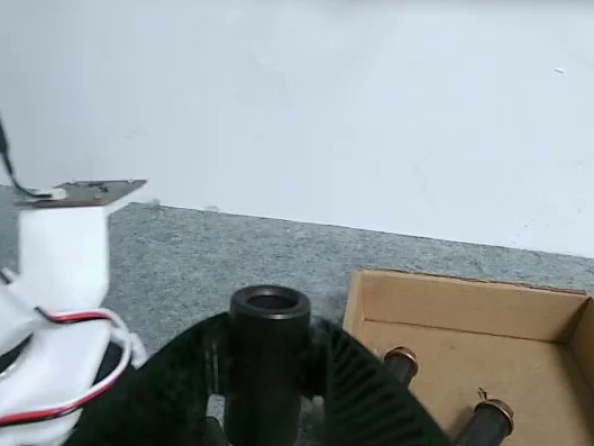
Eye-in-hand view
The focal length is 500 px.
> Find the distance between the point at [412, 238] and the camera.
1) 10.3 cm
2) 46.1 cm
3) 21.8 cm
2
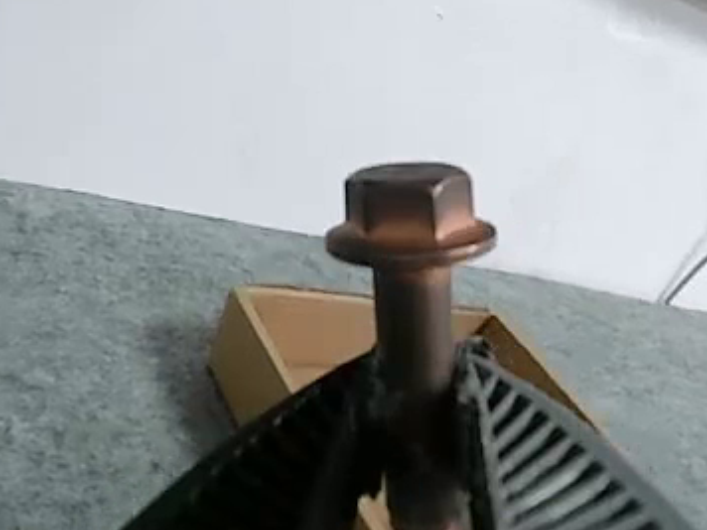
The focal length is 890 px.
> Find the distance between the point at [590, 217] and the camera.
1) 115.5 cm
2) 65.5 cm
2
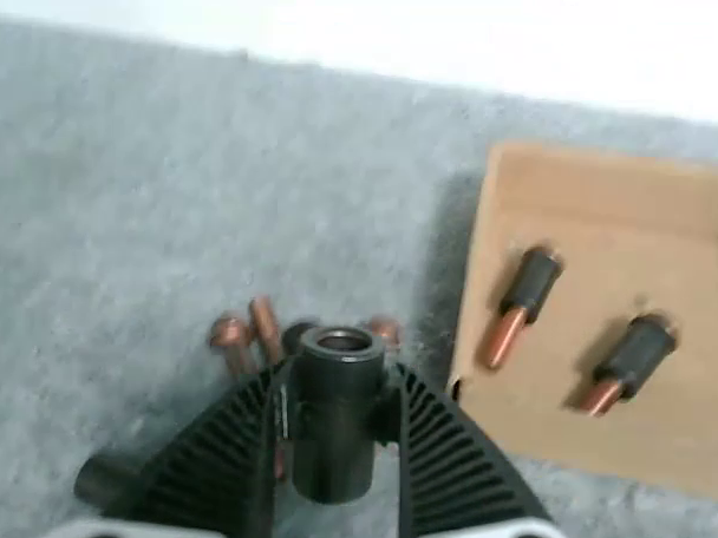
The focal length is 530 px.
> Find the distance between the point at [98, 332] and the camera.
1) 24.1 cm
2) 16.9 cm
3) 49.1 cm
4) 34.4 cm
1
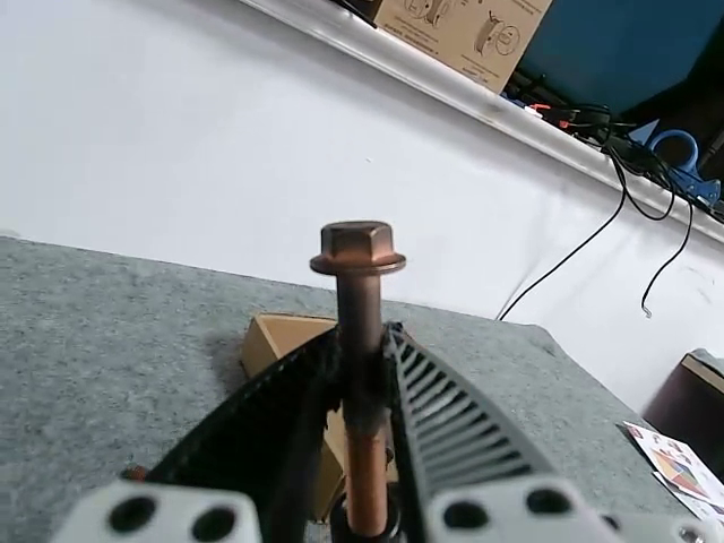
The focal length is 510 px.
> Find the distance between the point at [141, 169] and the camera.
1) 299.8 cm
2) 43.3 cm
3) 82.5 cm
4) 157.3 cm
2
